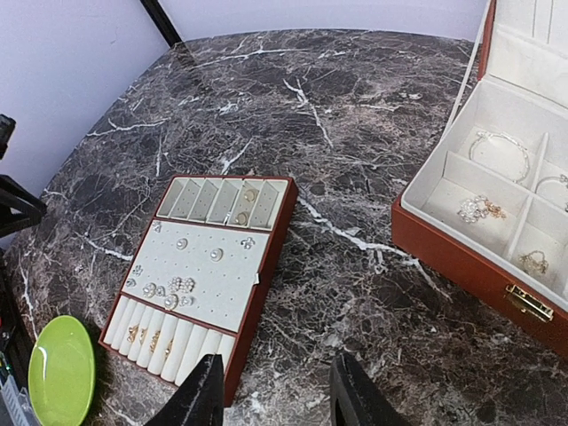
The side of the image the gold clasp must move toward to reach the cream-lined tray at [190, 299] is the left.
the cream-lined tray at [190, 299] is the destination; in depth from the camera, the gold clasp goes farther
